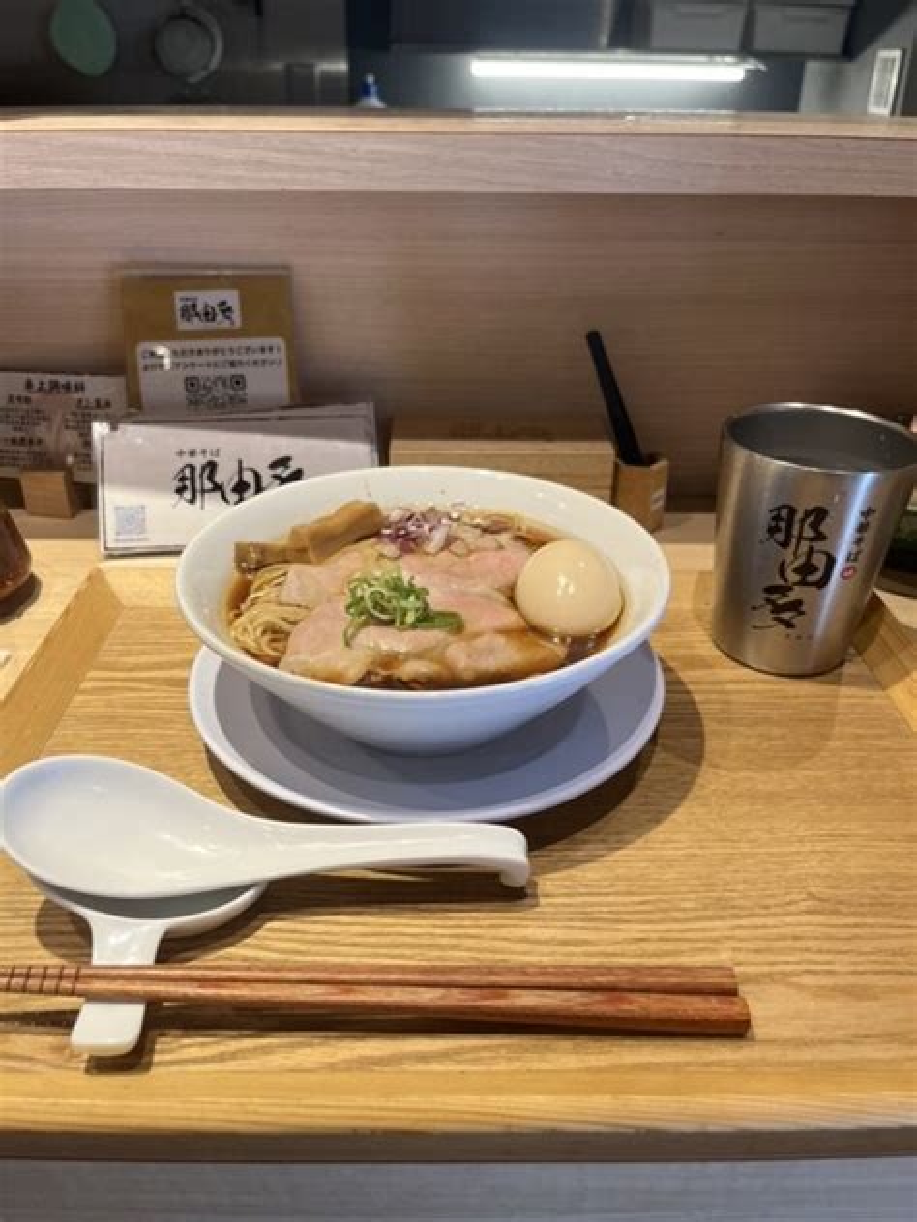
What length does the white saucer plate have? In mm, please. Answer in a sentence.
The object referred to as the white saucer plate is roughly 168mm long.
Does the bowl of ramen near 424,598 or the wooden chopstick near 461,975 sit farther from the camera? Answer in a sentence.
Of the bowl of ramen near 424,598 and the wooden chopstick near 461,975, the one farther from the camera is the bowl of ramen.
What's the end-to-end length of the bowl of ramen near 424,598? In mm, please. Answer in a sentence.
In real life, the bowl of ramen near 424,598 is about 197mm long.
Tell me the distance from the viewpoint to the white saucer plate. In mm, please. Use a full sentence.
The distance from the camera to the white saucer plate comes out to 538mm.
